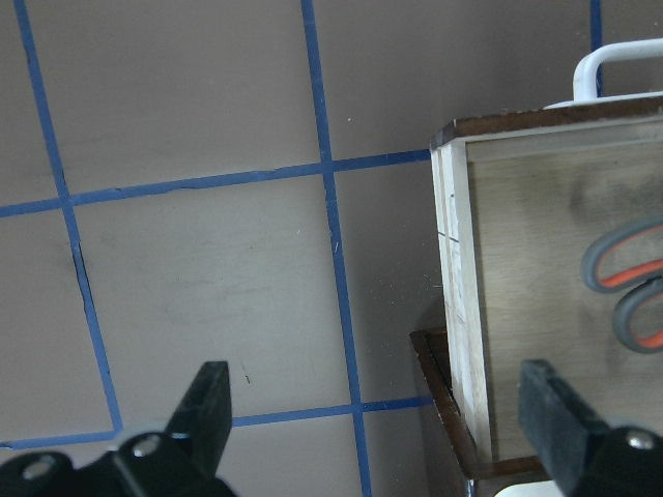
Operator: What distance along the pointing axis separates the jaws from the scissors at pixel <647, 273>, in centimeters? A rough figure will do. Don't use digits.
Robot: seventeen centimetres
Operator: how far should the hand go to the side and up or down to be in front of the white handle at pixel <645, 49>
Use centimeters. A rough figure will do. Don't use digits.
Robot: right by sixteen centimetres, up by twelve centimetres
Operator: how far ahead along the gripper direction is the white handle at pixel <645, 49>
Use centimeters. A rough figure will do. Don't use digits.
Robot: fifteen centimetres
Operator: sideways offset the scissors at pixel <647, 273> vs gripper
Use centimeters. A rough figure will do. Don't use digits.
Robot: right by nineteen centimetres
